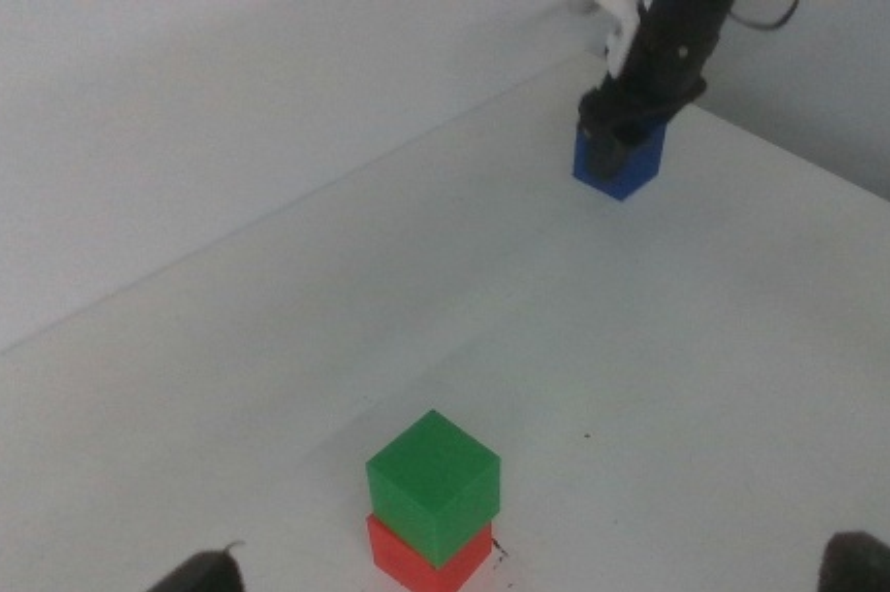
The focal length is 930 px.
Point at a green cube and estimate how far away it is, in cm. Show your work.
Position in the image: (434, 473)
Edges: (392, 529), (478, 443)
Apparent size = √((478 - 392)² + (529 - 443)²) = 122 px
Physical size ≈ 6.5 cm
Depth = focal length × physical size / apparent size = 930 × 6.5 / 122 = 49.5 cm
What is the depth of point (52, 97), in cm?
58.9
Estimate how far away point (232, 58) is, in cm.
66.1
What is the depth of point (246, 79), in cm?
68.0
